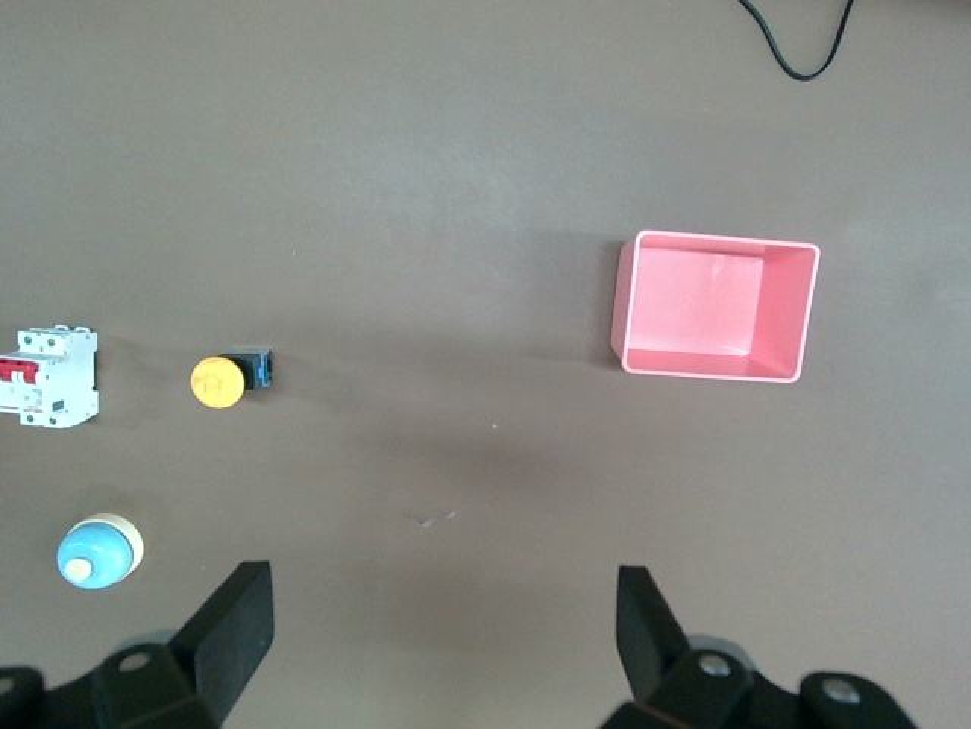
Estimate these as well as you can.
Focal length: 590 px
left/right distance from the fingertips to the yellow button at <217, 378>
Left 18.9 cm.
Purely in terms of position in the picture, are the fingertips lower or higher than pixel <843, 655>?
Higher.
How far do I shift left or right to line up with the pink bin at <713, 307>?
Right 21.3 cm.
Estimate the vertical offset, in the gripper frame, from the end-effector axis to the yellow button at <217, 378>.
Up 1.9 cm.
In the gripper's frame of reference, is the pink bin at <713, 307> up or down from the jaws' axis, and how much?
Up 7.0 cm.
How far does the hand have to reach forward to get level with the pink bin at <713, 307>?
36.4 cm.
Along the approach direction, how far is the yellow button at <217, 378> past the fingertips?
27.8 cm.
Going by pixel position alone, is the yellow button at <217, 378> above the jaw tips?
Yes.
